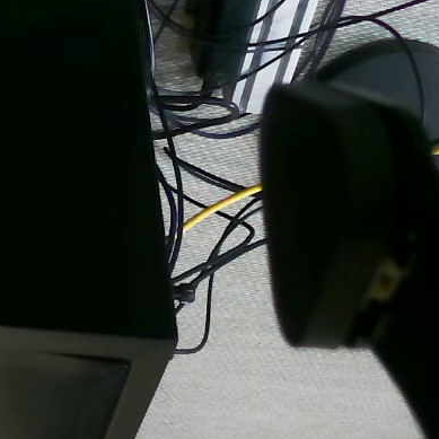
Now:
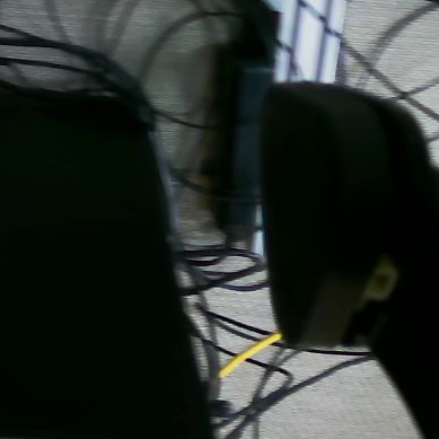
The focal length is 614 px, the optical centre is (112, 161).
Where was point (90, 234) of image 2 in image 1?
[57, 82]
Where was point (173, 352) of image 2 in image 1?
[138, 237]
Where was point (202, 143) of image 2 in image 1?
out of view
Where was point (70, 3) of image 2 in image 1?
out of view
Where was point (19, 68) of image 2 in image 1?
out of view
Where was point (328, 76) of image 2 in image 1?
out of view
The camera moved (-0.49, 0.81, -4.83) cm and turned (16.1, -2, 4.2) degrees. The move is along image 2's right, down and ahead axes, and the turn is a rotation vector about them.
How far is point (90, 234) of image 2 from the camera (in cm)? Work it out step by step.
Match in image 1: (57, 82)
Lens distortion: small
Without the rotation = (57, 82) rotated by (-16.1, 2, -4.2) degrees = (79, 259)
Shift in y = 259 − 234 = 25 px
Pixels from centre = 259 − 161 = 98 px
Depth = (focal length × move down − pixels from centre × move ahead) ÷ shift = (614 × 0.81 − 98 × (-4.83)) ÷ 25 = (497.34 − (-473.34)) ÷ 25 = 970.68 ÷ 25 = 38.8 cm
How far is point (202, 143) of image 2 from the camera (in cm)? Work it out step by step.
Match in image 1: out of view, so can't triangulate
Depth by eye ≈ 69.1 cm
